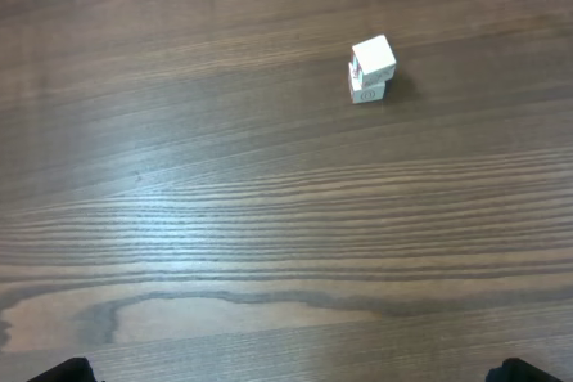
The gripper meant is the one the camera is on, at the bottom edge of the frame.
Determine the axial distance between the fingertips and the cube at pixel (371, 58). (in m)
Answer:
0.32
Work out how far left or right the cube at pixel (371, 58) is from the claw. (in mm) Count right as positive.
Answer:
63
